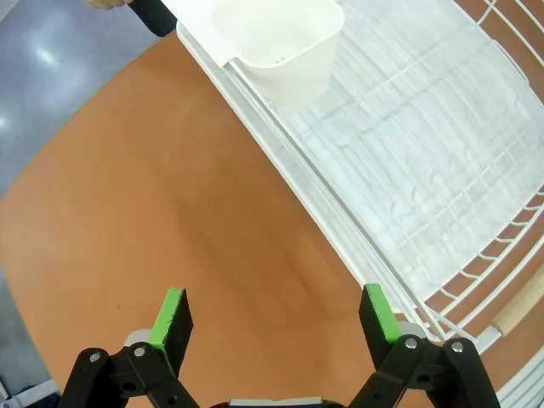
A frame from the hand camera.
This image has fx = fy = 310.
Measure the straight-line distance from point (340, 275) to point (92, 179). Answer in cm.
roughly 30.3cm

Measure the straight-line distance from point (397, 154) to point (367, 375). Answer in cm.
roughly 22.4cm

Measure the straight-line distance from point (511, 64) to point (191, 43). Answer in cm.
roughly 40.7cm

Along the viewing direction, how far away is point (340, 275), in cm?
Roughly 28.3cm from the viewpoint.

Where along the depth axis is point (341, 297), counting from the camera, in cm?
Estimated at 28.0cm.

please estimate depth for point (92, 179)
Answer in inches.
Around 13.0in.

